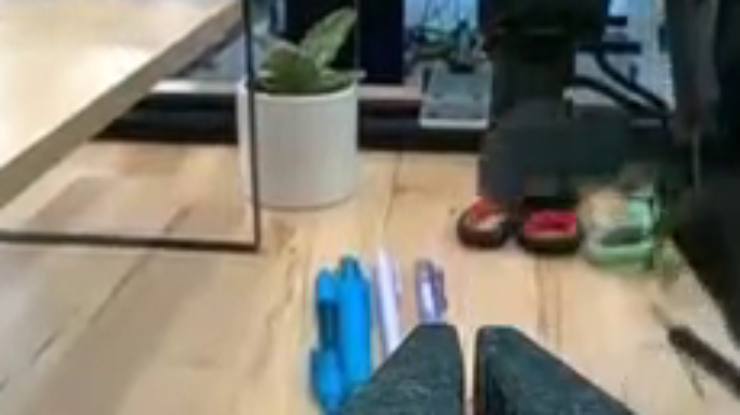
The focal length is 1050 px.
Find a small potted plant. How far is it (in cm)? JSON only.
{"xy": [300, 98], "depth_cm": 63.5}
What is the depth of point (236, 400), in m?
0.447
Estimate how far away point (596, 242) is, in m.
0.594
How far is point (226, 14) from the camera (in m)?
0.518
